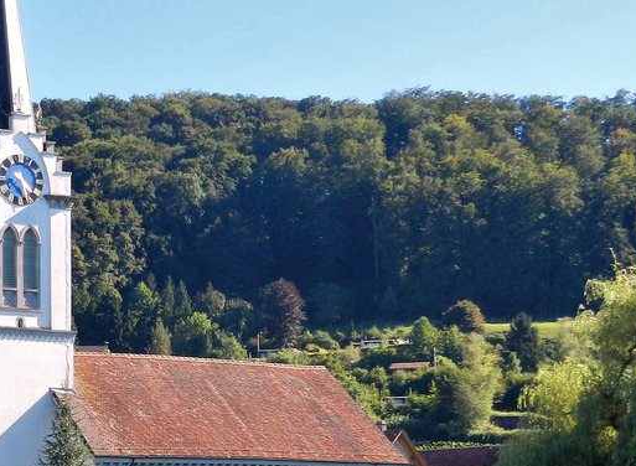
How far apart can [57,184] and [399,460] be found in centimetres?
1600

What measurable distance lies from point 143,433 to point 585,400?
2075cm

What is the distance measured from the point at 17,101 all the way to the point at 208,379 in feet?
40.7

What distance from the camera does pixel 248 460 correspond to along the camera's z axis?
66615mm

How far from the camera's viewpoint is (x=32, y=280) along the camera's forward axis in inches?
2574

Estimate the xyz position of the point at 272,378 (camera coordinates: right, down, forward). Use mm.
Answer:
(-1711, 5441, 73642)

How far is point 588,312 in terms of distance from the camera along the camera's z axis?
51.9 metres

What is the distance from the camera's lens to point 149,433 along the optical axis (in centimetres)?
6488

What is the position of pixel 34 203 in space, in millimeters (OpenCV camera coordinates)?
(-9529, -985, 66050)

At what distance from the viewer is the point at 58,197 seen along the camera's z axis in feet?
218

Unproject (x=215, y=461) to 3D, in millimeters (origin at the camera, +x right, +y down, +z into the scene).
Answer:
(-3437, 7651, 65750)

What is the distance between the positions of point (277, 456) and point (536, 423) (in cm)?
1810

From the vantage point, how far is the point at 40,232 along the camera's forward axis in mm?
65890

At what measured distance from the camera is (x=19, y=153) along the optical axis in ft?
217

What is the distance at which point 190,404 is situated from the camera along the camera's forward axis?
6835cm

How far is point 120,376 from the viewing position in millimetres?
67845
